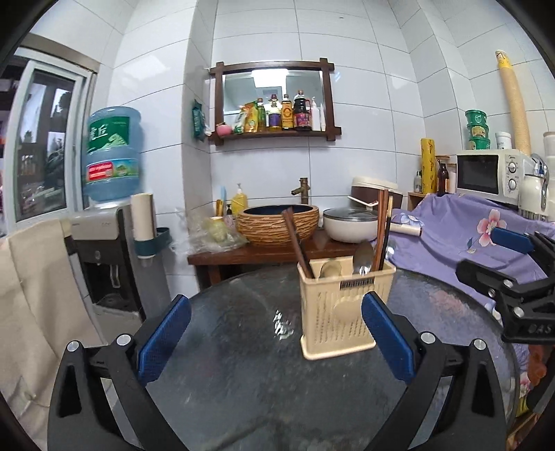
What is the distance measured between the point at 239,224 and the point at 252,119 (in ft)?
1.986

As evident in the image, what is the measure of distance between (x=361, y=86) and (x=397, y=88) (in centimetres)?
30.3

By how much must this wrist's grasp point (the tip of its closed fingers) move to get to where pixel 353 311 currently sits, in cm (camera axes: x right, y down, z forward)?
(11.5, 8.2, 15.9)

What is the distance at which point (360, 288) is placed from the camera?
0.280m

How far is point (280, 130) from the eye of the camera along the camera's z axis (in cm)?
108.4

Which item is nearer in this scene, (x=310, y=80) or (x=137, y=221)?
(x=137, y=221)

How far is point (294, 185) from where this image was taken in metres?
1.244

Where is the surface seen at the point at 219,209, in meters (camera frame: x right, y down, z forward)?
(-0.336, -0.142, 1.199)

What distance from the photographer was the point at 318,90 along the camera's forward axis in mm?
1104

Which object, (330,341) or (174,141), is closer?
(330,341)

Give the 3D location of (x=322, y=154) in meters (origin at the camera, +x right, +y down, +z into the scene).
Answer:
(0.273, -0.477, 1.201)

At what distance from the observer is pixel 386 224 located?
309mm

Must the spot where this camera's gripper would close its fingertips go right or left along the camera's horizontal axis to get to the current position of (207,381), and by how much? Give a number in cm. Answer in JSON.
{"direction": "left", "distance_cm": 11.1}

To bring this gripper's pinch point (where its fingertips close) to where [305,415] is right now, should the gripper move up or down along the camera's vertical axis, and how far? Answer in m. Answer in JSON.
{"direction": "down", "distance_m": 0.207}

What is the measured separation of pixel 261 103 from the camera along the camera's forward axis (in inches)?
41.57

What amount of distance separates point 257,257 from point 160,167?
59.0cm

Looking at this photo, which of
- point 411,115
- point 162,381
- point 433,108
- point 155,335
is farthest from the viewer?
point 411,115

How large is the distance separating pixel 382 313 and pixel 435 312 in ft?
1.481

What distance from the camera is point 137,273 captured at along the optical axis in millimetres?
694

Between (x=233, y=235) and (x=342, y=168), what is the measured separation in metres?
0.775

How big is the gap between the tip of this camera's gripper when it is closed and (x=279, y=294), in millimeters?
433

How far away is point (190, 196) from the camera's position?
2.999 feet

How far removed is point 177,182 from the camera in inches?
32.91

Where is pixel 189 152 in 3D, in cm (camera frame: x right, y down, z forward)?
(-41.1, -38.1, 89.1)

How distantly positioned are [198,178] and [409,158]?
134.8cm

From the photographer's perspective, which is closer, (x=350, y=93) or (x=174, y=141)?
(x=174, y=141)

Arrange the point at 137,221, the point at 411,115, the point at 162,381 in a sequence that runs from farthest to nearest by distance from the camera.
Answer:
the point at 411,115 > the point at 137,221 > the point at 162,381
